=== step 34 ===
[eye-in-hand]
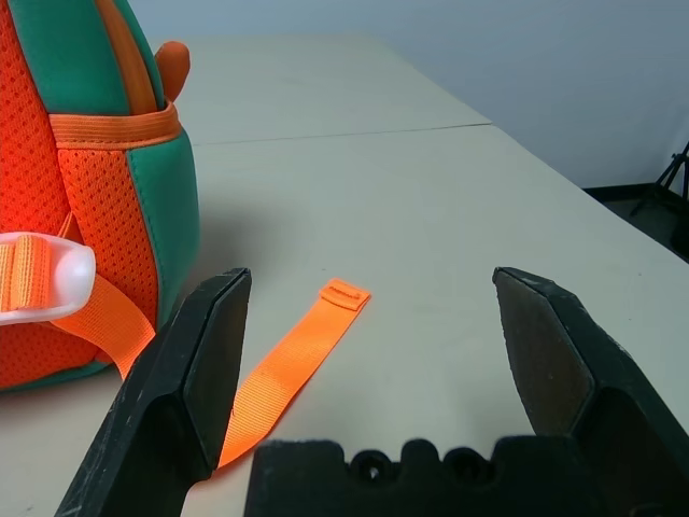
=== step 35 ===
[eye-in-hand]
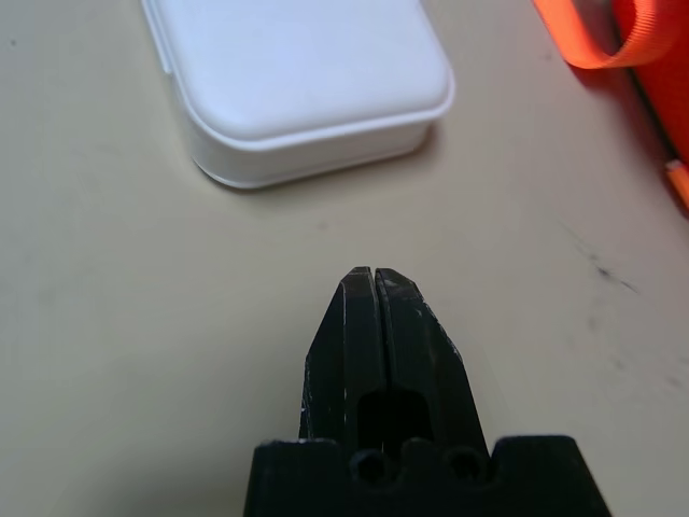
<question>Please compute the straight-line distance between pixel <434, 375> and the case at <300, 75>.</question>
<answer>9.3 centimetres.</answer>
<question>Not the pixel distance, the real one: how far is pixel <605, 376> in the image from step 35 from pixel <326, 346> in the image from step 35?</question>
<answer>12.9 centimetres.</answer>
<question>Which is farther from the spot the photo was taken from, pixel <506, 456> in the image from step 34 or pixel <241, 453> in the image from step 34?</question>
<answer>Pixel <241, 453> in the image from step 34.</answer>
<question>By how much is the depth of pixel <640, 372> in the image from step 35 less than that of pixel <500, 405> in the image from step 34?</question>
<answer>2.6 centimetres.</answer>
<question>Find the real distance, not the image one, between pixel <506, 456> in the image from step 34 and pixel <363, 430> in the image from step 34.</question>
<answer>13.2 centimetres.</answer>
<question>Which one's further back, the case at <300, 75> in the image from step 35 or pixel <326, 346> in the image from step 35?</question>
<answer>The case at <300, 75> in the image from step 35.</answer>
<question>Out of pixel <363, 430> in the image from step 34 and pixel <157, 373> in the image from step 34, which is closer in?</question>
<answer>Pixel <157, 373> in the image from step 34.</answer>
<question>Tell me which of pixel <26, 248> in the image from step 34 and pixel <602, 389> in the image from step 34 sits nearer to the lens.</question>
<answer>Pixel <602, 389> in the image from step 34.</answer>
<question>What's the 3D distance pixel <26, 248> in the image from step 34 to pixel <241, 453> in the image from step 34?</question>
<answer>11.0 centimetres.</answer>
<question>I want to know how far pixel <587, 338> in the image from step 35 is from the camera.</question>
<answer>16.4 centimetres.</answer>
